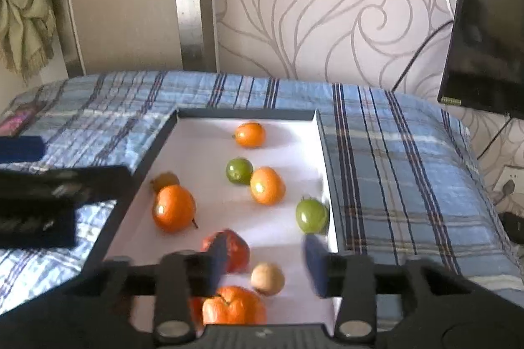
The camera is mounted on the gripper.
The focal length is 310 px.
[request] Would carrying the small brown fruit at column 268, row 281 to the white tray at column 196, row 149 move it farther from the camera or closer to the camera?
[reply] Farther.
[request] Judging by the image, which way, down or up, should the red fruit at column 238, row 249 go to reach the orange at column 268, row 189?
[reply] Up.
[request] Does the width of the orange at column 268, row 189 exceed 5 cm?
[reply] No.
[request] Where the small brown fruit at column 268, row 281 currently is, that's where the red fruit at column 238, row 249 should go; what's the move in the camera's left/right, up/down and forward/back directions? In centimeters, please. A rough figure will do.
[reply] Right by 2 cm, down by 2 cm and back by 1 cm.
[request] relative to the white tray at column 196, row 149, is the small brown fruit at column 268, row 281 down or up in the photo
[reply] Down.
